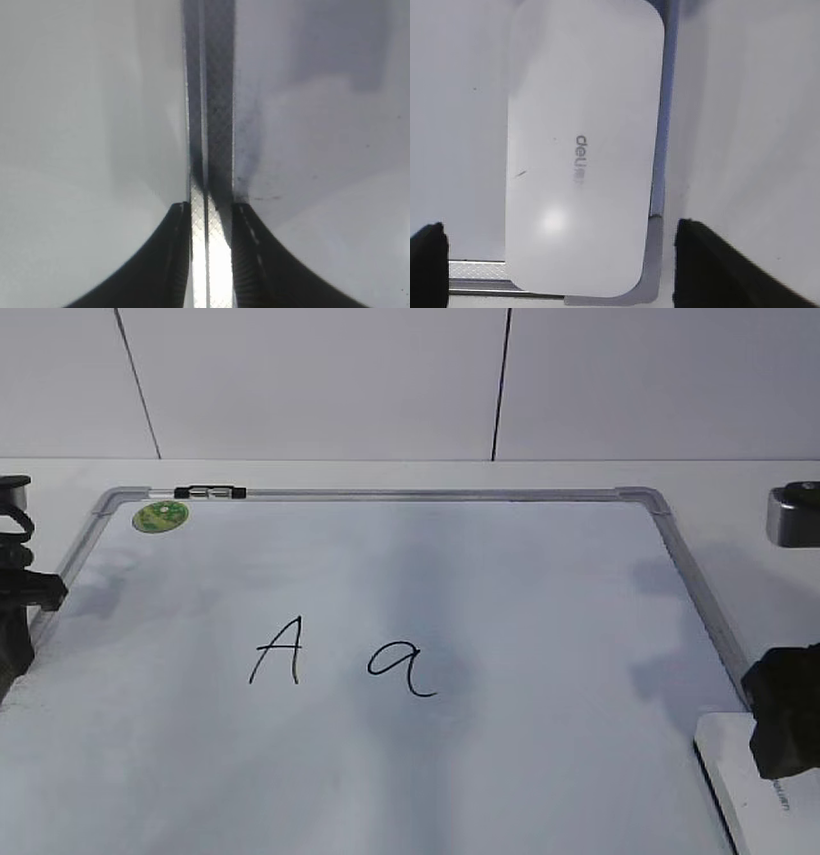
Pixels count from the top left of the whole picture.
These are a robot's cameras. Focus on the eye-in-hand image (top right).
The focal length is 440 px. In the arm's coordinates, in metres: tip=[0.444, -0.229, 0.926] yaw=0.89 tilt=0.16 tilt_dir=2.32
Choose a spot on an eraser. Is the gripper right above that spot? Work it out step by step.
Eraser: pixel (582, 142)
Going straight down, the gripper lands at: (553, 178)
Error right in the picture ≈ 0.011 m
Error up in the picture ≈ 0.014 m
Picture right, in the arm's axes = (cos(yaw), sin(yaw)) = (cos(0.89), sin(0.89)) = (0.629, 0.777)
Picture up, in the arm's axes = (-sin(yaw), cos(yaw)) = (-0.777, 0.629)
Move = error right × picture right + error up × picture up = 0.011 × (0.629, 0.777) + 0.014 × (-0.777, 0.629) = (-0.004, 0.017) m
Target = tip + move = (0.444, -0.229) + (-0.004, 0.017) = (0.440, -0.212) m
Length of the move = √((-0.004)² + 0.017²) = 0.017 m
Lined up (within 0.02 m)? 0.017 < 0.02, so yes
